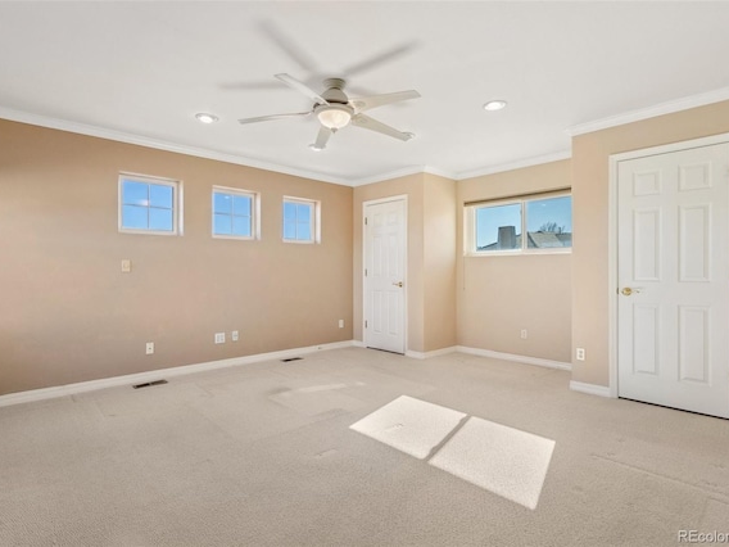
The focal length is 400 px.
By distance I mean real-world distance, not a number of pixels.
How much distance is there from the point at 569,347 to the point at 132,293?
500 cm

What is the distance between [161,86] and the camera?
3037 mm

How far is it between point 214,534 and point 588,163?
4.20m

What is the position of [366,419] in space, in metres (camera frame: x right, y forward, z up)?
(0.01, 3.19, -1.16)

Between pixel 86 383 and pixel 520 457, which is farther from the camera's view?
pixel 86 383

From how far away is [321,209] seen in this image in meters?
5.98

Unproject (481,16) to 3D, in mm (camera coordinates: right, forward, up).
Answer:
(652, 2250, 1437)

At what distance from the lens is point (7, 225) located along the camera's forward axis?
3407 mm

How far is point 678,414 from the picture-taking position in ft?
11.0

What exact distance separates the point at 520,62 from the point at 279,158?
10.4 feet

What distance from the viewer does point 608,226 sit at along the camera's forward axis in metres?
3.78

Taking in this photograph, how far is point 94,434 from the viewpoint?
281 cm

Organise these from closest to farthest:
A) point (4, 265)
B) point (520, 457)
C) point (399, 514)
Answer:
point (399, 514) < point (520, 457) < point (4, 265)

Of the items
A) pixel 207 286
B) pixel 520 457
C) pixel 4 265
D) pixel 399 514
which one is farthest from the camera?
pixel 207 286

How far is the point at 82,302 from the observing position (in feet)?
12.5

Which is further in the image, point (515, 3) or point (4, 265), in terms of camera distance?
point (4, 265)

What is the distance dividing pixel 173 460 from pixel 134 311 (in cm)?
223

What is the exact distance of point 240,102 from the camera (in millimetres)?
3319

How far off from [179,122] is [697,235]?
15.3 ft

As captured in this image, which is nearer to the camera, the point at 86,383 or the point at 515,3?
the point at 515,3

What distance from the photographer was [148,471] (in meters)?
2.31

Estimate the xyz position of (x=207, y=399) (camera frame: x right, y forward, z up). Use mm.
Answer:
(-1445, 3602, -1158)

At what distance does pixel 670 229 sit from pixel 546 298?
1.79m
